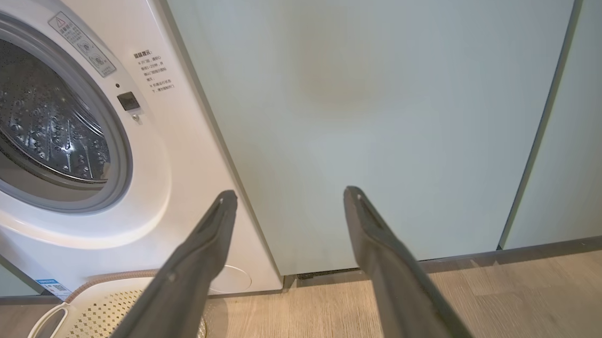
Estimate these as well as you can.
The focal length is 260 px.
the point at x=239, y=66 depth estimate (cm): 29.0
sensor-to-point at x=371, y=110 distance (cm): 32.5
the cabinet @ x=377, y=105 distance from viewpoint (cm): 32.1
